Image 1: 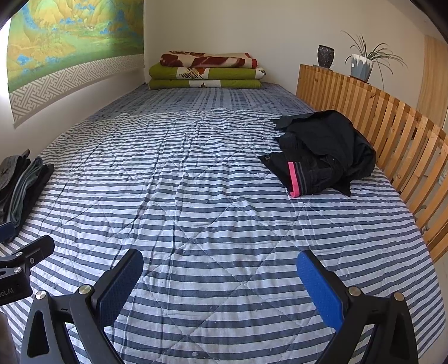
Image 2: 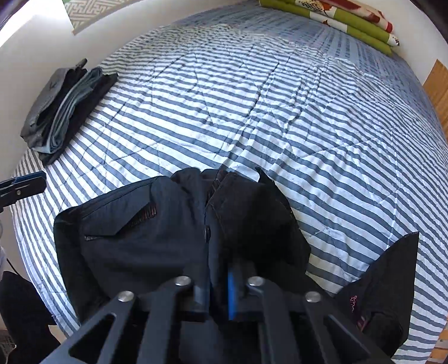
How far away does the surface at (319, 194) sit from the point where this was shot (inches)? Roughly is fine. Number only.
9
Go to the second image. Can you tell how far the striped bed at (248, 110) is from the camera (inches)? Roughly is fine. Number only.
12
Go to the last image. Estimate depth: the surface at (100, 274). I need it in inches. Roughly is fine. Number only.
7
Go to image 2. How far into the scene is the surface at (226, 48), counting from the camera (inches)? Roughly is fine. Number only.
16
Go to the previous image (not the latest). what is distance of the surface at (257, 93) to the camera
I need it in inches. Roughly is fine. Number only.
46
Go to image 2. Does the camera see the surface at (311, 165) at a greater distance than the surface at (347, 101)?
no
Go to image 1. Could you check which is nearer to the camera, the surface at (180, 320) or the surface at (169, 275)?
surface at (180, 320)
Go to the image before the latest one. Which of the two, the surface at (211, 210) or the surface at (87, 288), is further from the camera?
surface at (211, 210)
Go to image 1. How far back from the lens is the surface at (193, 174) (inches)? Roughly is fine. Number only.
16
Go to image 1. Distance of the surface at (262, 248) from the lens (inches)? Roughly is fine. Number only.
10
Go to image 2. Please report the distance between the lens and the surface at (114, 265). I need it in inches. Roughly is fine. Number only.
7
